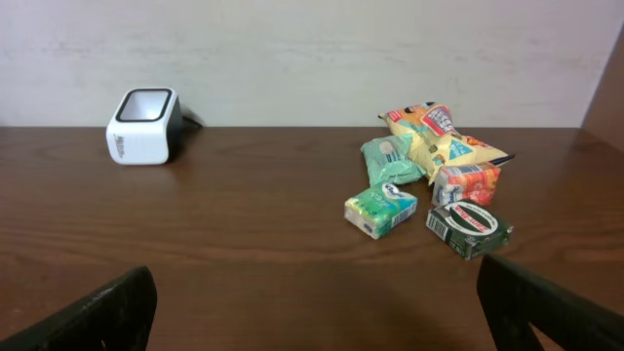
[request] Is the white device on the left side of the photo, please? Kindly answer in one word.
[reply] Yes
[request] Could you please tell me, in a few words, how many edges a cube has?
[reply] It has twelve edges
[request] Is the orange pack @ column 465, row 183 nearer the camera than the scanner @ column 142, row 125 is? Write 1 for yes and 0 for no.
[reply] 1
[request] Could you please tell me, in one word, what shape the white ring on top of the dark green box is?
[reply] Oval
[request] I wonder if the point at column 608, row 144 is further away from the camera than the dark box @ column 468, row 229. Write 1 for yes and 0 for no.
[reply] 1
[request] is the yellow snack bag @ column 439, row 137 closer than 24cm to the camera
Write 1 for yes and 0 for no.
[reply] 0
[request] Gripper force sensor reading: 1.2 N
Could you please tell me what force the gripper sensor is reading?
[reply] The gripper force sensor reads 1.2 N.
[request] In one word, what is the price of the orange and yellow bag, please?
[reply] Unknown
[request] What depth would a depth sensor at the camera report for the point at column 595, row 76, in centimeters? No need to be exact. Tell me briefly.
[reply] 58cm, roughly.
